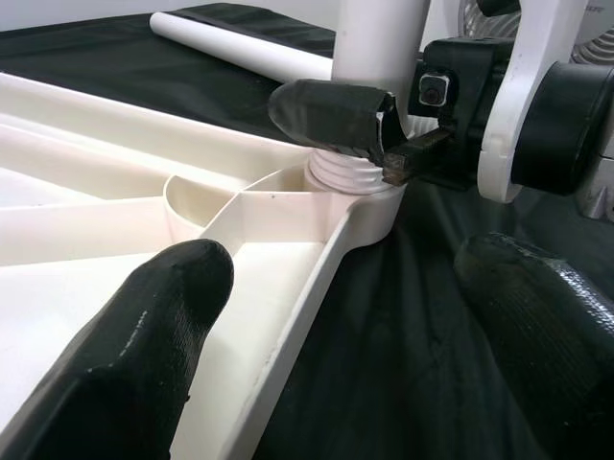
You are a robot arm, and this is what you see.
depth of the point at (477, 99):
13.3 centimetres
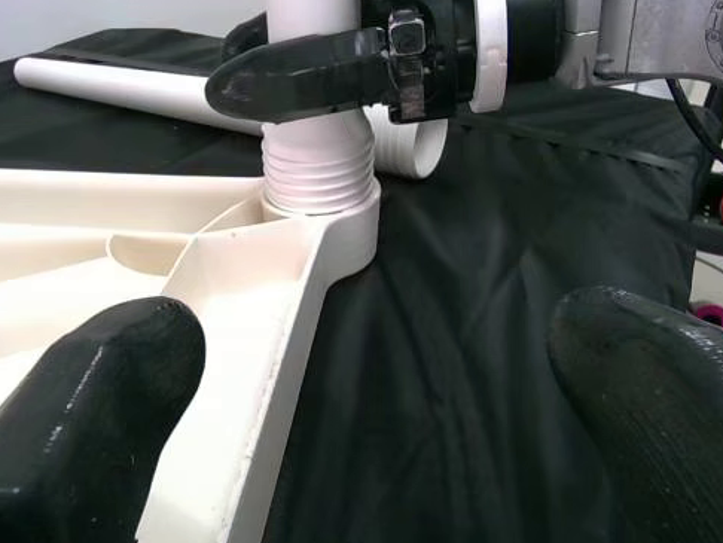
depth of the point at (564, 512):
17.9 centimetres
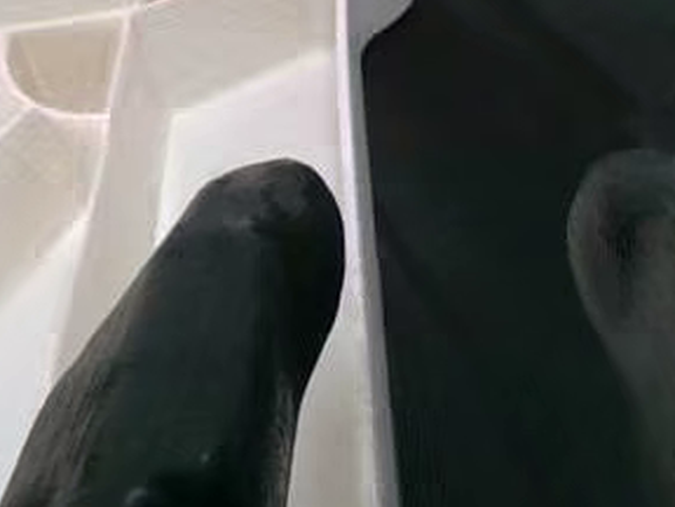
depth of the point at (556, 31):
23.7 centimetres
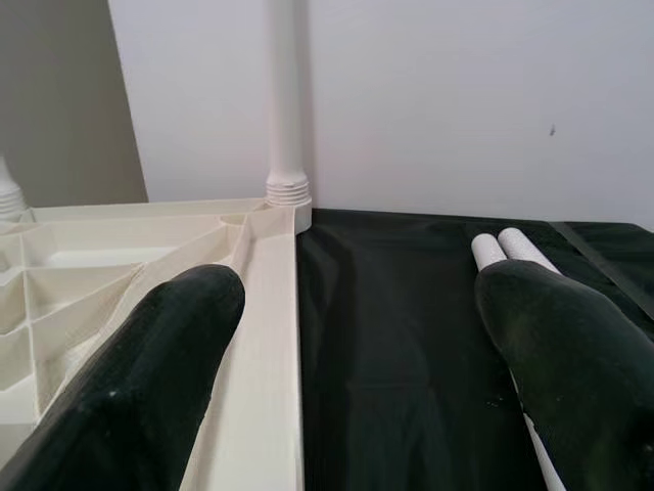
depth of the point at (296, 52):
47.3 centimetres
